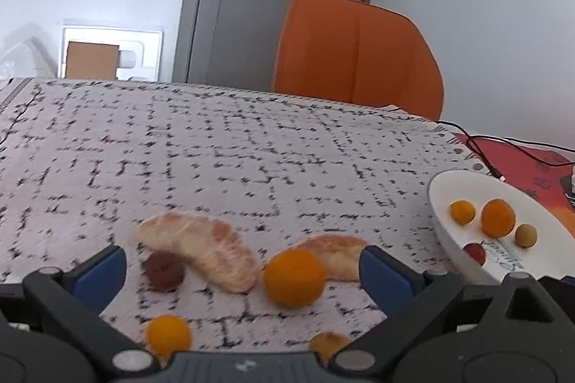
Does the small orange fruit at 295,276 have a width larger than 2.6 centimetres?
Yep.
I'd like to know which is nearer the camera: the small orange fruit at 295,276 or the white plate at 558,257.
The small orange fruit, I think.
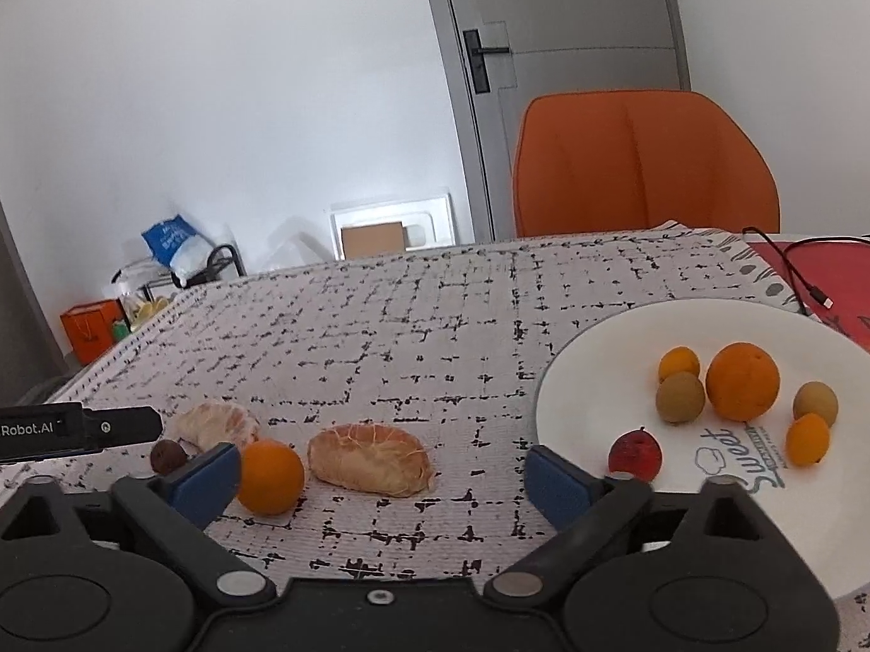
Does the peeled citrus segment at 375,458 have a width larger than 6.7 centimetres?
Nope.
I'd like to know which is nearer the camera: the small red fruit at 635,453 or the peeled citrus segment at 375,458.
The small red fruit, I think.
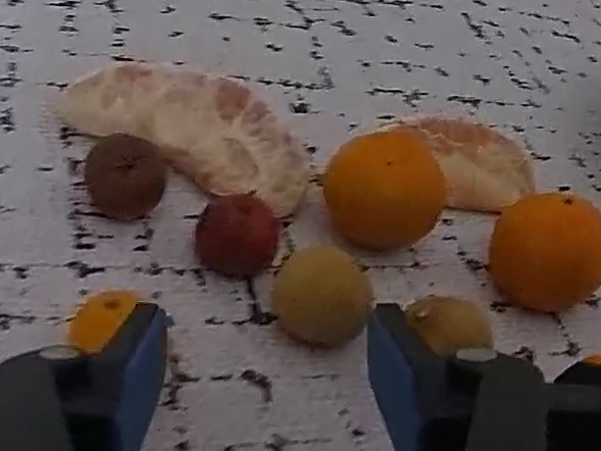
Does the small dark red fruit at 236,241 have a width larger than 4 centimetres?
Nope.
